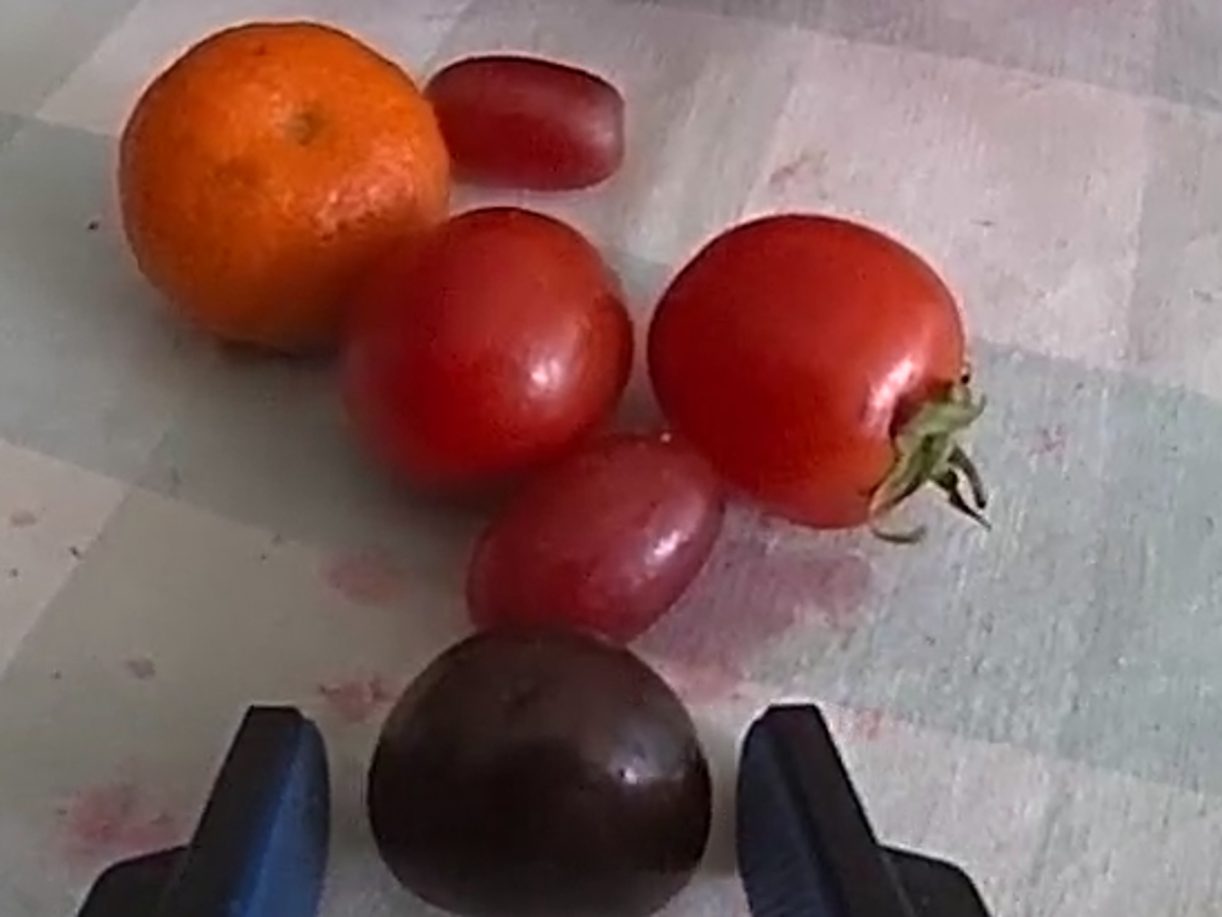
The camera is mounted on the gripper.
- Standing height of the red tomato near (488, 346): 2.6 cm.
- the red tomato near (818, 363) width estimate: 3.2 cm.
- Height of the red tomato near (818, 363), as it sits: 2.7 cm.
